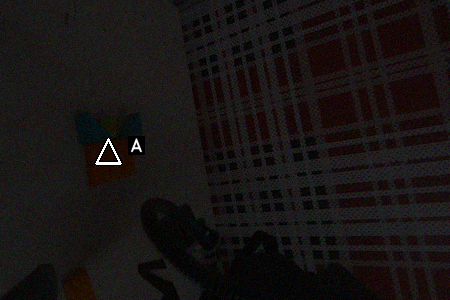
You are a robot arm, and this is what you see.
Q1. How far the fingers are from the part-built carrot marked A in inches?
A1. About 13.3 inches.

